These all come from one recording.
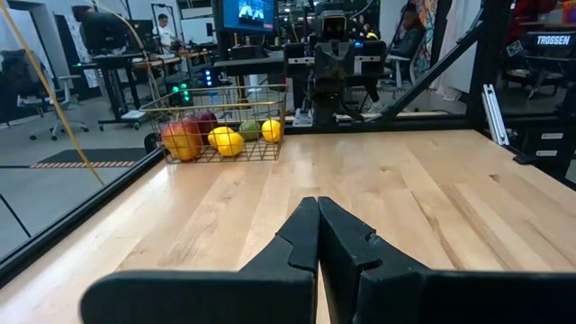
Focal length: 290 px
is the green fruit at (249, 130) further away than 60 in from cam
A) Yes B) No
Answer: B) No
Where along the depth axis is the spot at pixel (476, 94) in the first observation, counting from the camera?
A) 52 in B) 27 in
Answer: B) 27 in
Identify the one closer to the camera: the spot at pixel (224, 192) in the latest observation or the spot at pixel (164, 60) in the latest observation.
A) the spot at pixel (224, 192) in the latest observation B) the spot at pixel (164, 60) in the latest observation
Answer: A) the spot at pixel (224, 192) in the latest observation
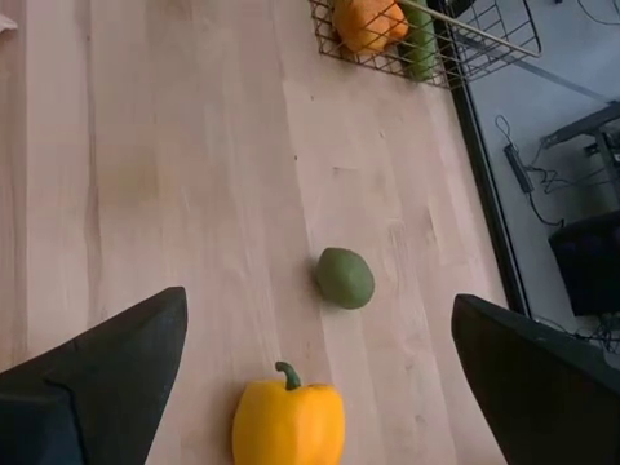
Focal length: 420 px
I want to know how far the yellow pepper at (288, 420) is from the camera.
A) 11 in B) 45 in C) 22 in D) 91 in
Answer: A) 11 in
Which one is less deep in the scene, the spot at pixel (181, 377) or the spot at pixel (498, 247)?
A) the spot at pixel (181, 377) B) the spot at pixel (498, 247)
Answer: A) the spot at pixel (181, 377)
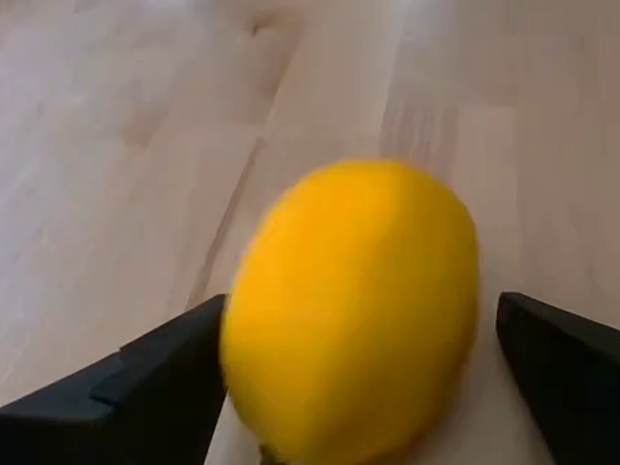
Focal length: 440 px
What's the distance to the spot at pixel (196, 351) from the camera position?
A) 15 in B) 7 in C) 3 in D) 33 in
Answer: C) 3 in
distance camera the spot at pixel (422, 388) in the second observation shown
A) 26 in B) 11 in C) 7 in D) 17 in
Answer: D) 17 in
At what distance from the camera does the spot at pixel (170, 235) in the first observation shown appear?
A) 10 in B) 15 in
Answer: B) 15 in
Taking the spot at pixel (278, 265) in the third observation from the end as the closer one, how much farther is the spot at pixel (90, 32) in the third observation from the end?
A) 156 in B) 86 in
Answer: A) 156 in
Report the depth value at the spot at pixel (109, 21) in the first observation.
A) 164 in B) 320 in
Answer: A) 164 in
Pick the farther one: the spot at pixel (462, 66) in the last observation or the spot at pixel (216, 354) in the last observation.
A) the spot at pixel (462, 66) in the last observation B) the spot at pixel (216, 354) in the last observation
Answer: A) the spot at pixel (462, 66) in the last observation
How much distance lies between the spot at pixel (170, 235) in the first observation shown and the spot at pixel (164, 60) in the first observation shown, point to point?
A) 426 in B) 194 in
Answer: B) 194 in
